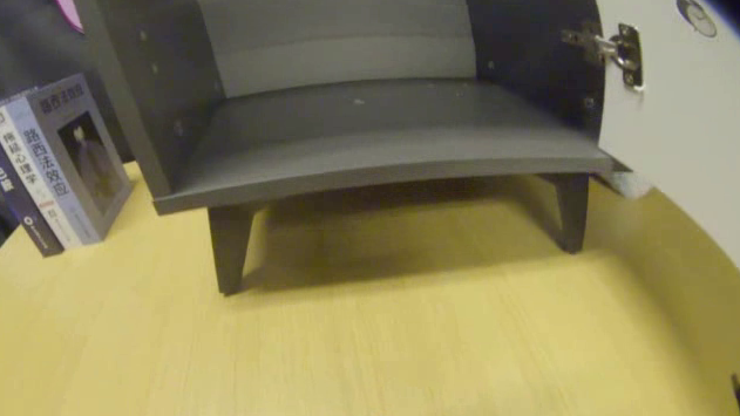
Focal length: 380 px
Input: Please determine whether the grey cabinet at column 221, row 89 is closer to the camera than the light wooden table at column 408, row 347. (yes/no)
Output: No
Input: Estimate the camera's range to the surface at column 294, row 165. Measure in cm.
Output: Approximately 25.1 cm
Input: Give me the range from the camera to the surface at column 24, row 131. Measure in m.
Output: Approximately 0.286 m
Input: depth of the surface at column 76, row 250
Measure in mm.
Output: Approximately 378 mm
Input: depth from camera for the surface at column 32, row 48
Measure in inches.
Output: Approximately 16.4 in
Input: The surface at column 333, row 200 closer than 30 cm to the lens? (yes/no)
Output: No
